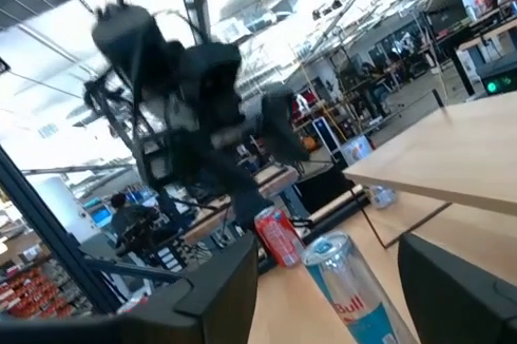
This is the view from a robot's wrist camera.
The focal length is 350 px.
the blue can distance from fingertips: 23 cm
